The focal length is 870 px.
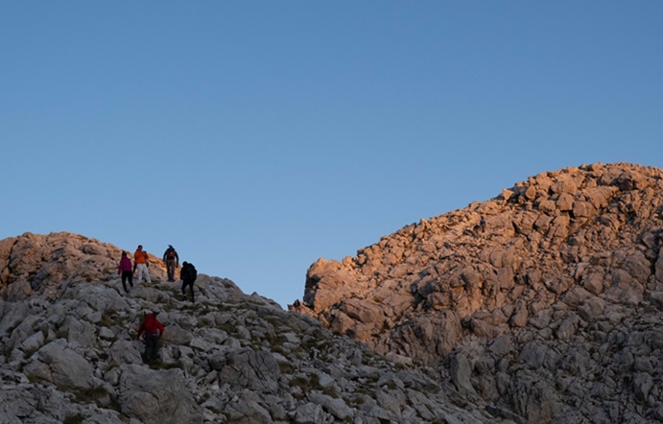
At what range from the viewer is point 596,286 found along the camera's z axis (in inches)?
2082

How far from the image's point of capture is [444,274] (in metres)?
55.6

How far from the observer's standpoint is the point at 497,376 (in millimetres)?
48765

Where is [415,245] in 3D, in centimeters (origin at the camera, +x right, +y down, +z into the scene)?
(601, 236, 6204)

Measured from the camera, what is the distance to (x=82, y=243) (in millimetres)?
52929

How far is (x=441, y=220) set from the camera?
211 feet

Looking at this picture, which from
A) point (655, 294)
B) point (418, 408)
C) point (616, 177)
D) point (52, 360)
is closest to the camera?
point (52, 360)

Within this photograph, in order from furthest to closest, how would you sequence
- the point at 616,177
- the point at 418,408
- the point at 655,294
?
the point at 616,177, the point at 655,294, the point at 418,408

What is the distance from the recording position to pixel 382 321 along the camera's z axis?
180 ft

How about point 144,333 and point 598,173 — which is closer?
point 144,333

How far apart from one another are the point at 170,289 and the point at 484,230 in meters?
24.6

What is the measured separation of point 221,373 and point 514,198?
34.3 meters

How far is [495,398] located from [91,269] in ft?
76.2

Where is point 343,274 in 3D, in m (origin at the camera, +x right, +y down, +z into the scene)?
(0.79, 4.30, 59.69)

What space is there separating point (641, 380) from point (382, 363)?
14.2 m

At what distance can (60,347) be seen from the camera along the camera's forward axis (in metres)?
32.5

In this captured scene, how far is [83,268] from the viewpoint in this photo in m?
47.7

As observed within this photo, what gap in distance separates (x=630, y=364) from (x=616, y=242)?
10924 mm

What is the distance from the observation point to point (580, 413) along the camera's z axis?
149ft

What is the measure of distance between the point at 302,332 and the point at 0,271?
20.2 meters

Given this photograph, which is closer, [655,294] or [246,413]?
[246,413]

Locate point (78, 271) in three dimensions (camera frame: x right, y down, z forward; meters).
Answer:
(-13.69, 3.24, 47.18)

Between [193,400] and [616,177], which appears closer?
[193,400]
